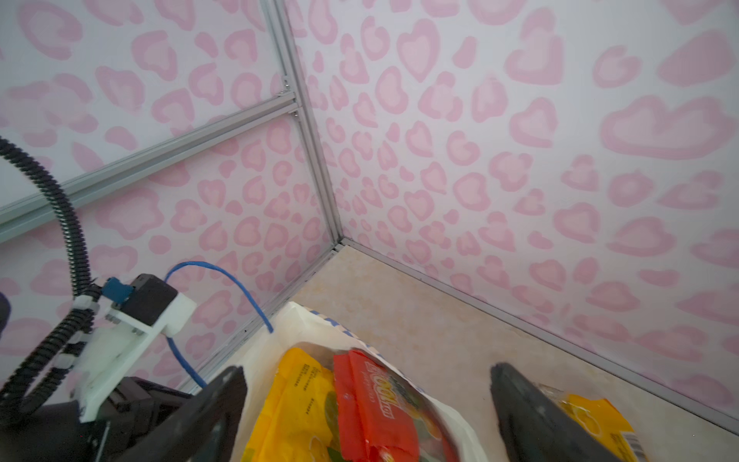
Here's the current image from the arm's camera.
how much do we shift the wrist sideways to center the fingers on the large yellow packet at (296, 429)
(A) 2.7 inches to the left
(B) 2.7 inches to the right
(A)
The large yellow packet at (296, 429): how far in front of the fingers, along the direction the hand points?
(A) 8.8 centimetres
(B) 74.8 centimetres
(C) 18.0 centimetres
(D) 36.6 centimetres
(A)
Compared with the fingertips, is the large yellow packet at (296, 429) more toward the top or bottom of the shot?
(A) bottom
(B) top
(A)
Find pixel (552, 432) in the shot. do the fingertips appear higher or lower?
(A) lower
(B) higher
(B)
